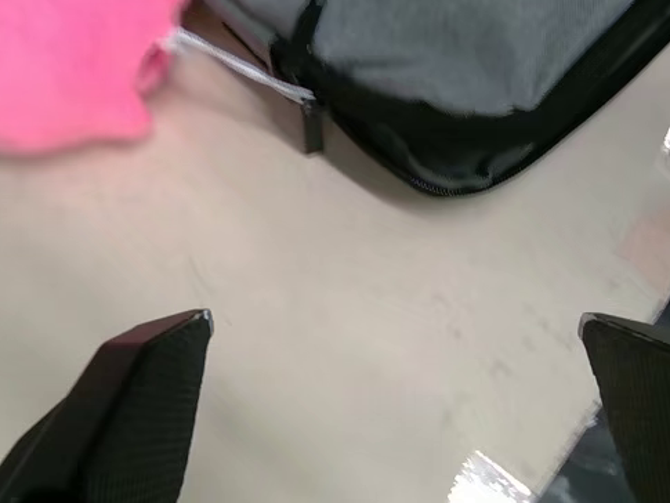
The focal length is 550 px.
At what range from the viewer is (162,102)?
8.59 inches

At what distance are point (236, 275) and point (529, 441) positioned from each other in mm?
114

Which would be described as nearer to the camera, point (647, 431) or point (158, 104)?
point (647, 431)

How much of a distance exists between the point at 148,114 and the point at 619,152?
184 mm

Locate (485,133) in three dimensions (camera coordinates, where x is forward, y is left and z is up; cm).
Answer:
(19.8, -5.4, 4.3)

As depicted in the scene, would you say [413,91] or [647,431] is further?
[413,91]

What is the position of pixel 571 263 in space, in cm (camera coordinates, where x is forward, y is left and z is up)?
(19.6, -8.6, -0.4)

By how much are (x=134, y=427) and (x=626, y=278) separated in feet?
0.596

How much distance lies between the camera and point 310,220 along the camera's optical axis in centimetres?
20.1

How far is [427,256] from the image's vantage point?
7.75 inches

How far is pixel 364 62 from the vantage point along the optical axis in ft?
0.628

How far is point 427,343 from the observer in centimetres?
18.7

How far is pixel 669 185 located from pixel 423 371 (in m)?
0.120

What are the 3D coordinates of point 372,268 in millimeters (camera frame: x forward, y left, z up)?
(195, -13, -6)

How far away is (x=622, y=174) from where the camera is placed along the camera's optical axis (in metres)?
0.207

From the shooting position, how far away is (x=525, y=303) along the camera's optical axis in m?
0.191

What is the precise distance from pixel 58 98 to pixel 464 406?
0.634 feet

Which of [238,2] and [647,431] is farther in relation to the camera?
[238,2]

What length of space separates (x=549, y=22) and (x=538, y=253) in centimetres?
8.9

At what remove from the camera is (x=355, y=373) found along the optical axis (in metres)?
0.183

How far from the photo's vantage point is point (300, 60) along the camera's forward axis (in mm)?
192
